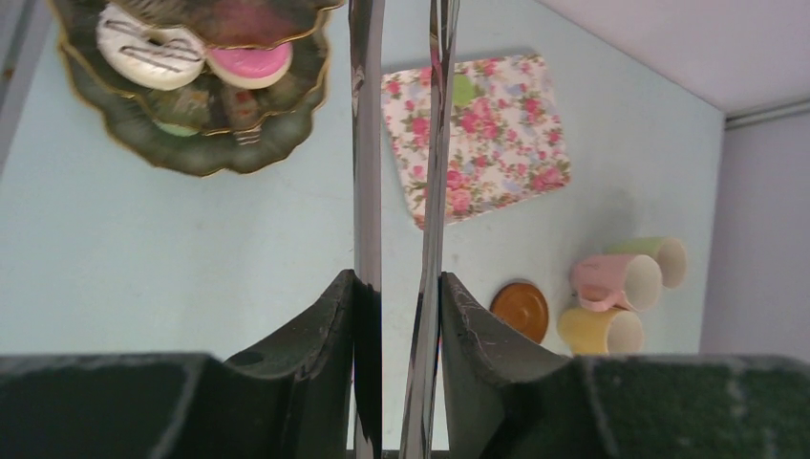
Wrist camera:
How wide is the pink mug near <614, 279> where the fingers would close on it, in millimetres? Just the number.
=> 77
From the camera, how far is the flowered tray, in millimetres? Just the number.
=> 626
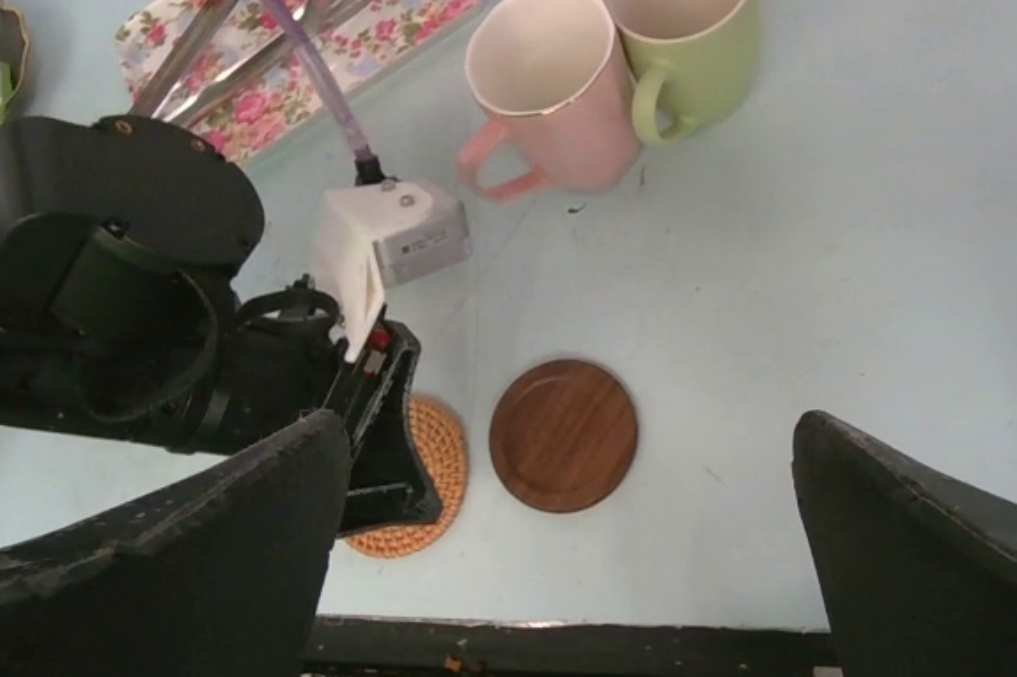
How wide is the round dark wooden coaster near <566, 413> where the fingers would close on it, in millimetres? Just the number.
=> 89
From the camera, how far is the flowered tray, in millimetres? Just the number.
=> 590
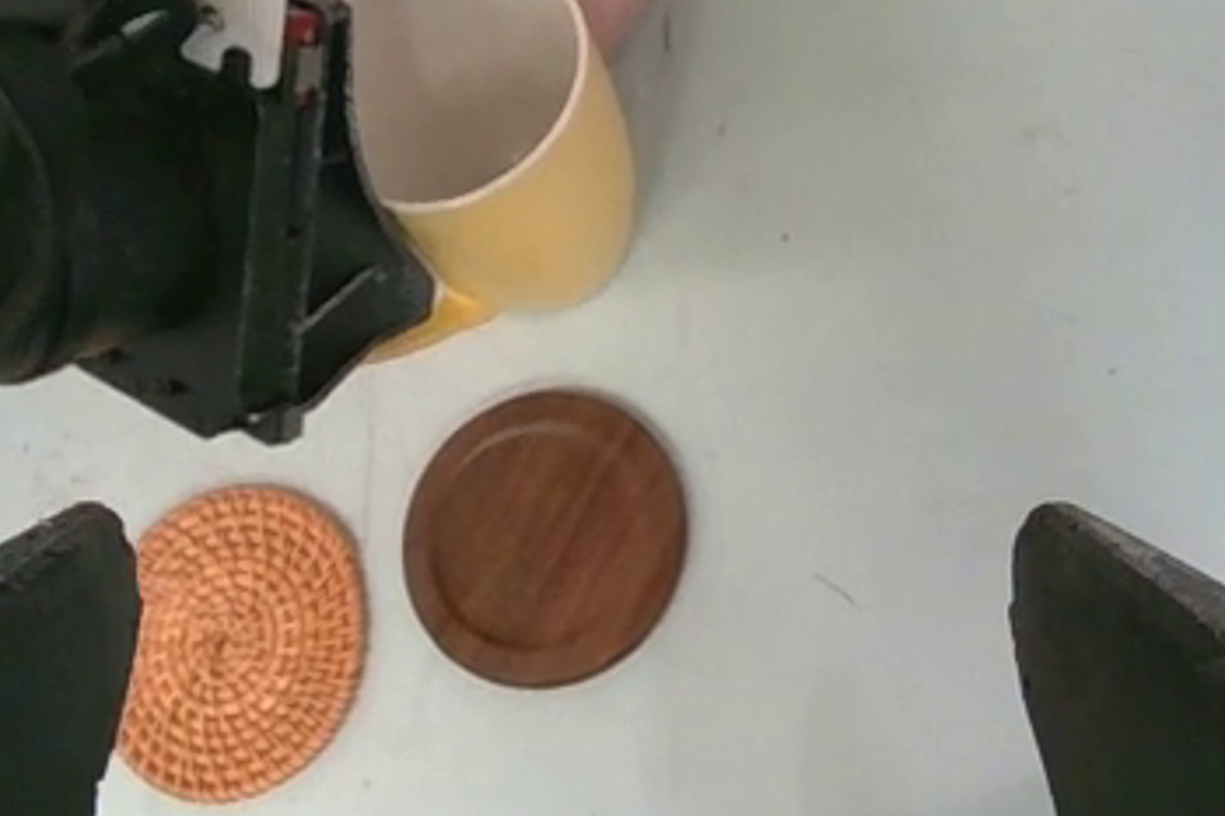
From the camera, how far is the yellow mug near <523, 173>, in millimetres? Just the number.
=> 386
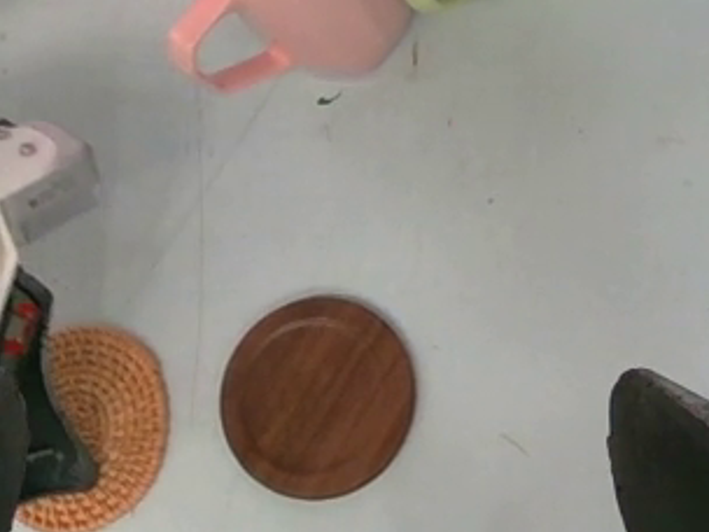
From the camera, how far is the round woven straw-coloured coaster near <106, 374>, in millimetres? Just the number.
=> 480
